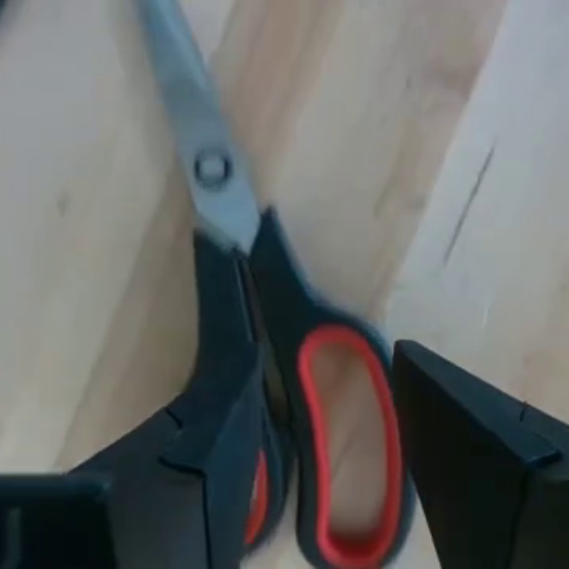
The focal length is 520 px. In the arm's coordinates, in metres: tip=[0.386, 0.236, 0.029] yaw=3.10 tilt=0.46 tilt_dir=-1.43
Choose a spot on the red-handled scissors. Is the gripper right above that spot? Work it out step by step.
Red-handled scissors: pixel (241, 239)
Where the gripper would land: (338, 359)
Gap right in the picture ≈ -0.026 m
Gap up in the picture ≈ 0.033 m
Picture right, in the arm's axes = (cos(yaw), sin(yaw)) = (cos(3.10), sin(3.10)) = (-0.999, 0.042)
Picture up, in the arm's axes = (-sin(yaw), cos(yaw)) = (-0.042, -0.999)
Move = gap right × picture right + gap up × picture up = -0.026 × (-0.999, 0.042) + 0.033 × (-0.042, -0.999) = (0.025, -0.034) m
Target = tip + move = (0.386, 0.236) + (0.025, -0.034) = (0.411, 0.202) m
Length of the move = √(0.025² + (-0.034)²) = 0.042 m
Lined up (within 0.02 m)? 0.042 ≥ 0.02, so no
